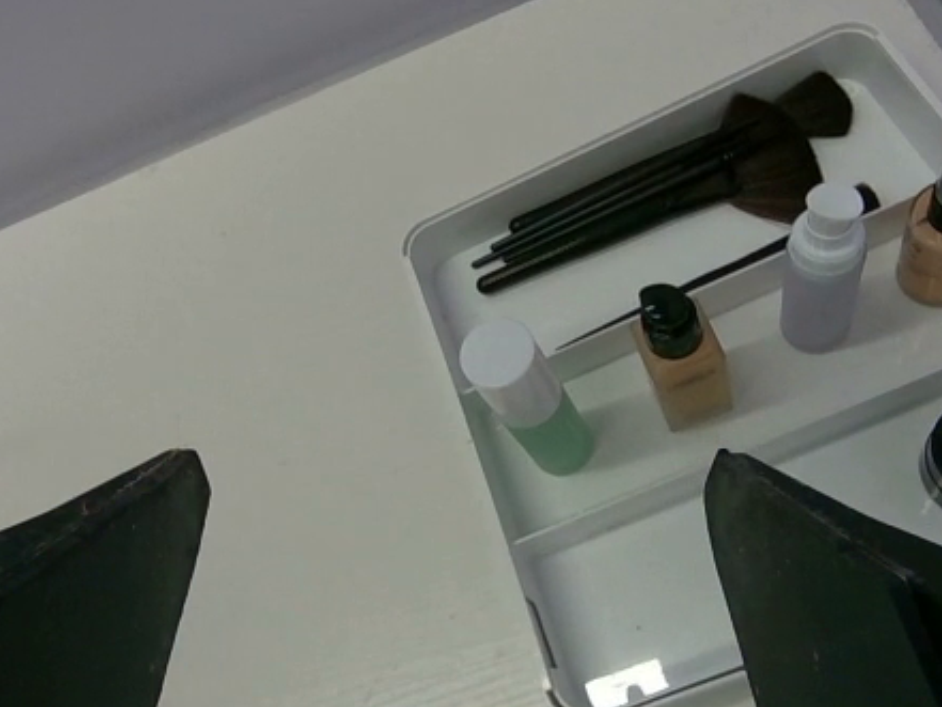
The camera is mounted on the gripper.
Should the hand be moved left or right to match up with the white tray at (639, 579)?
Right
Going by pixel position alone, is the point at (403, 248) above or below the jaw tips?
Above
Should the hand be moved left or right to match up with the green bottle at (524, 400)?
Right
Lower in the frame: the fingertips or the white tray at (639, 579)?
The white tray at (639, 579)
